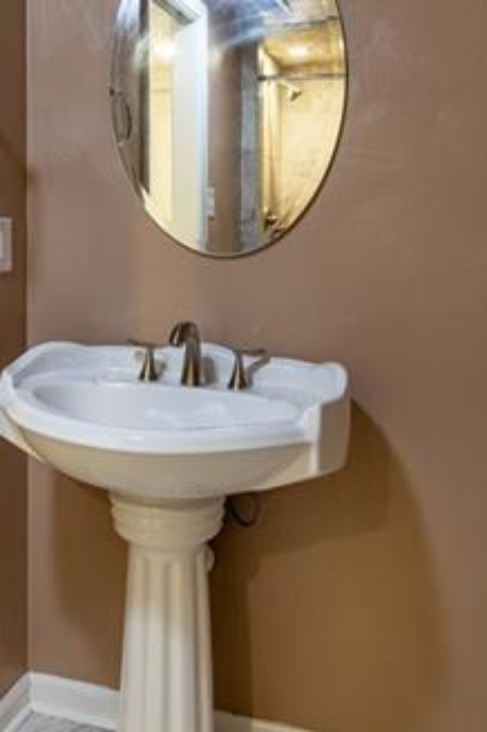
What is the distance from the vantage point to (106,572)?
190 centimetres

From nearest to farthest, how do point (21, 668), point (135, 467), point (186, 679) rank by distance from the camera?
point (135, 467), point (186, 679), point (21, 668)

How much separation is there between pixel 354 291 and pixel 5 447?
87 cm

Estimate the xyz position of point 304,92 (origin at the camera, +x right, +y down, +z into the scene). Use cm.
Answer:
(13, -58, 159)

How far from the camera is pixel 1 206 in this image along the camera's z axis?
166 cm

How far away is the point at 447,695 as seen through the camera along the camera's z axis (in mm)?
1785

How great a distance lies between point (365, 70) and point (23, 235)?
857 mm

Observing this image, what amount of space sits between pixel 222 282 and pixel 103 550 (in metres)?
0.70

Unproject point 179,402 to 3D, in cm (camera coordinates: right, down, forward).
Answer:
(-13, 7, 159)

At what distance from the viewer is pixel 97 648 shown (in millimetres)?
1936

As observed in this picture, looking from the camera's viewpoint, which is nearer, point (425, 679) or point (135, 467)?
point (135, 467)

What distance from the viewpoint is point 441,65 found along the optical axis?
1.53m

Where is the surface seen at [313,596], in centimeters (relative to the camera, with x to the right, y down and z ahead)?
(14, 48, 179)

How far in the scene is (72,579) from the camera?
192cm

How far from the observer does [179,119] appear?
165cm

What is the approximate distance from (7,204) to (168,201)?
0.37 m

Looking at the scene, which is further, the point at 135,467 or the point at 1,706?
the point at 1,706

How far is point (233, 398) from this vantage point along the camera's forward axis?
5.11ft

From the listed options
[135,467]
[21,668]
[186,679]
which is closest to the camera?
[135,467]

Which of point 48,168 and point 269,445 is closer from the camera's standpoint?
point 269,445

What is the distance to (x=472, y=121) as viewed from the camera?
60.7 inches

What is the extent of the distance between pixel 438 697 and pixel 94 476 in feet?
3.10

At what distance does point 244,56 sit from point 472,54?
456mm
